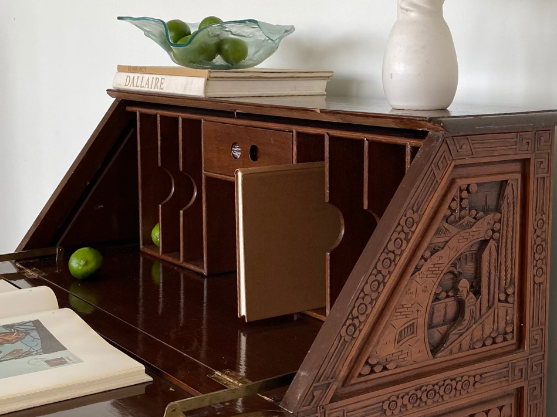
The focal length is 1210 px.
> Which is closer to where the photo was taken from, the white ceramic vase near x=419, y=56 or the white book near x=222, y=81?
The white ceramic vase
> The white book near x=222, y=81 — how long is it (m)?
0.39 m
